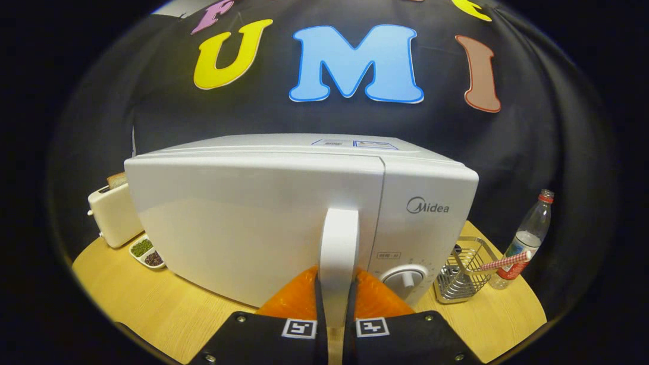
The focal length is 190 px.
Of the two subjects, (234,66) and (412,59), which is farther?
(234,66)

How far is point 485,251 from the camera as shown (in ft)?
0.711

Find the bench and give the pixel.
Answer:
(175, 308)

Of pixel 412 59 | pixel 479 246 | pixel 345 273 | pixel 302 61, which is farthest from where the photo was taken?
pixel 302 61

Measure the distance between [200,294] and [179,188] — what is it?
0.226 metres

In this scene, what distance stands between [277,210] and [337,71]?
461 millimetres

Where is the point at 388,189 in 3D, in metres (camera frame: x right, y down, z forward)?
(0.036, 0.005, 0.107)

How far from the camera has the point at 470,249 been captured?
24.1 cm

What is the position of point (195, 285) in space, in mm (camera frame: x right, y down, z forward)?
(-223, 194, 228)

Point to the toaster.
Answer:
[113,214]

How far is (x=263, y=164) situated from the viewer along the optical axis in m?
0.116

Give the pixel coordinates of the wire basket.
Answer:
(461, 270)

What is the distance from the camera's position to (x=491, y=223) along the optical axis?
16.49 inches

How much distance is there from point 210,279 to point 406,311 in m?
0.216

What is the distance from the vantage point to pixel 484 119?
14.22 inches

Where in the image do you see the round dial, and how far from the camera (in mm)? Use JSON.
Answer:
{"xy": [407, 277], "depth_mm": 121}

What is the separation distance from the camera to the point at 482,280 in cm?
17.2

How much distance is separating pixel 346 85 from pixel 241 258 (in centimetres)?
46.8

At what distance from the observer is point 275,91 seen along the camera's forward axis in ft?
1.541

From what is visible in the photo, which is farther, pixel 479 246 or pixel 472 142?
pixel 472 142

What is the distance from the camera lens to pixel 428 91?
38.4 cm
